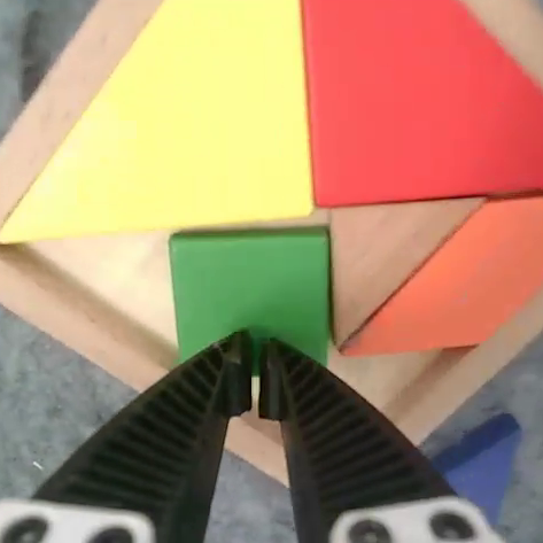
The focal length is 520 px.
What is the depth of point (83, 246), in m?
0.126
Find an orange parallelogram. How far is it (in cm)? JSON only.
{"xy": [479, 273], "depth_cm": 12.6}
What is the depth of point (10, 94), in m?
0.116
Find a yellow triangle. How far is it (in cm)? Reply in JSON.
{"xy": [192, 118], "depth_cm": 10.9}
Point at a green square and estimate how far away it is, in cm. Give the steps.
Location: (249, 285)
Opposite edges: (173, 298), (329, 295)
Apparent size = sqrt((329 - 173)^2 + (298 - 295)^2) = 156 px
Physical size: about 3.7 cm
Depth = focal length * physical size / apparent size = 520 * 3.7 / 156 = 12.3 cm
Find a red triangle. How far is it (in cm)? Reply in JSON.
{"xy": [421, 95], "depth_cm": 11.1}
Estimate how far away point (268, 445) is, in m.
0.140
